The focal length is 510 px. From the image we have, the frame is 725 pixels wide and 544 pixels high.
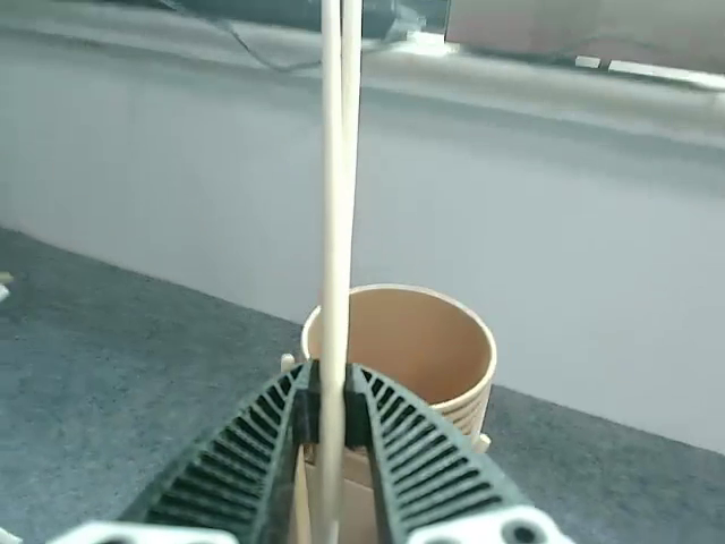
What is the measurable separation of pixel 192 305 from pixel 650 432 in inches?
17.62

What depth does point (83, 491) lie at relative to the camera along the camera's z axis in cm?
33.3

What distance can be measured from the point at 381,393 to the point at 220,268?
18.22 inches

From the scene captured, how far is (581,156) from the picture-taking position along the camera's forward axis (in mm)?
368

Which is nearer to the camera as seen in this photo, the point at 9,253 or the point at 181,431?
the point at 181,431

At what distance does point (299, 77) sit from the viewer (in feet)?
1.38

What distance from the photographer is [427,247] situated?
44.5cm

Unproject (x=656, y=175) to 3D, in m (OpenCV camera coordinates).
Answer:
(0.194, -0.067, 0.355)

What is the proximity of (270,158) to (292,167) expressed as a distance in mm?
24

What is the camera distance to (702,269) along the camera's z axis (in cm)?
36.9

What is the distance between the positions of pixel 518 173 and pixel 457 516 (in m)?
0.34

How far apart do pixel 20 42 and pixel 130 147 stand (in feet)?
0.52

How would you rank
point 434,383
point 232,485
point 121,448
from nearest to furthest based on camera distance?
point 232,485 → point 434,383 → point 121,448

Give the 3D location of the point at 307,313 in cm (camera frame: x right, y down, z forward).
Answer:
(-7.0, 4.2, 52.0)

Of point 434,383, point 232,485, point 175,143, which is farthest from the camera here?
point 175,143

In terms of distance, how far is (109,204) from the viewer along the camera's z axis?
0.57 m

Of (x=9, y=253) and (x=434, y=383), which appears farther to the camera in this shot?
(x=9, y=253)

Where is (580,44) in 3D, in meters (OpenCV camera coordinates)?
(0.134, -0.149, 0.336)

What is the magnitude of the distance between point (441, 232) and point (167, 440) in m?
0.27

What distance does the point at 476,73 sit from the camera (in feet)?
1.16

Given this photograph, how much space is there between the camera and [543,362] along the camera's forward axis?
1.467 feet

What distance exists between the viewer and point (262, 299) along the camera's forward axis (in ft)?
1.76

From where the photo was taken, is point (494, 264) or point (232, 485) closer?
point (232, 485)
